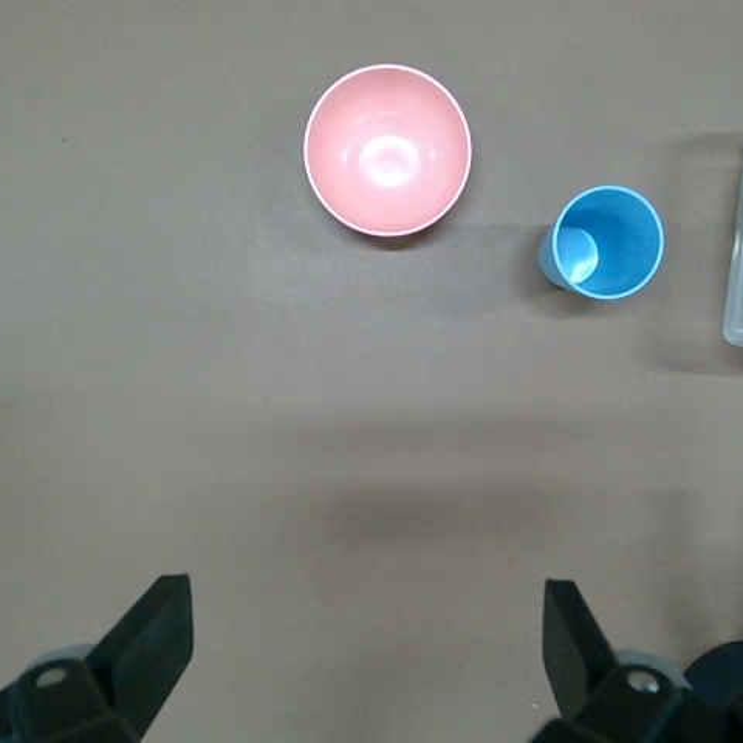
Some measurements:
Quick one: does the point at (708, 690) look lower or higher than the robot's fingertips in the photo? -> The point at (708, 690) is lower in the photo.
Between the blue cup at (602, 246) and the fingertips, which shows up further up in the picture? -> In the picture, the blue cup at (602, 246) appears further up.
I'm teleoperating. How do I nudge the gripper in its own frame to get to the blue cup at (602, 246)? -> 18.3 cm right, 12.9 cm up and 38.0 cm forward to get there.
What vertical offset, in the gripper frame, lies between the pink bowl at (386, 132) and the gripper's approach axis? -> 22.6 cm up.
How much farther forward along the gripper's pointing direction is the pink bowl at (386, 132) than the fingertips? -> 38.2 cm.
